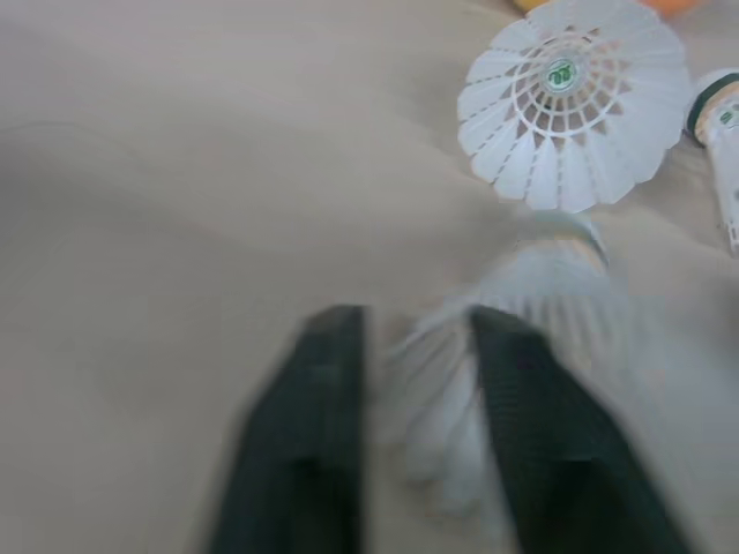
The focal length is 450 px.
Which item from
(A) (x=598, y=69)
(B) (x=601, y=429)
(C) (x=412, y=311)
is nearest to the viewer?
(B) (x=601, y=429)

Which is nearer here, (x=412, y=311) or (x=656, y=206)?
(x=412, y=311)

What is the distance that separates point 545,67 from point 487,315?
0.108 metres

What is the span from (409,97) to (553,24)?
0.055 m

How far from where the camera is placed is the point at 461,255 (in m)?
0.136

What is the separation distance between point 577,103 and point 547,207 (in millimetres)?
36

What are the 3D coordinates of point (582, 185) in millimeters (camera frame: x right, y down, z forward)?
(72, -32, 156)

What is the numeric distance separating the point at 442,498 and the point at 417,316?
0.045 m

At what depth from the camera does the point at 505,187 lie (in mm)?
157

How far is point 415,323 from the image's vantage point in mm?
118

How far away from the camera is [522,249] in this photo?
0.472 ft

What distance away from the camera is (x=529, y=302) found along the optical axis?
132 mm

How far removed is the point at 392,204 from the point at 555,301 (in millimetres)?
58

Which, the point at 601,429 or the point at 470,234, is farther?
the point at 470,234

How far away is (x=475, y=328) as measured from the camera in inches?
3.50

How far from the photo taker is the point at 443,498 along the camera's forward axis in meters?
0.091

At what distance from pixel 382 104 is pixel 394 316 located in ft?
0.312

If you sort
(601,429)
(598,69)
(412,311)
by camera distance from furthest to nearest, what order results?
(598,69) > (412,311) > (601,429)

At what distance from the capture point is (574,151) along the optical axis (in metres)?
0.156

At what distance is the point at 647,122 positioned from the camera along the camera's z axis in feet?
0.498

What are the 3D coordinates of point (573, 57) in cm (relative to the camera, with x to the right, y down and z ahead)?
(6.6, -7.4, 15.1)

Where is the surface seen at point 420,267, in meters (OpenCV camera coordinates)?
(0.014, -0.004, 0.133)

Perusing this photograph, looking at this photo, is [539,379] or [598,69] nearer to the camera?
[539,379]
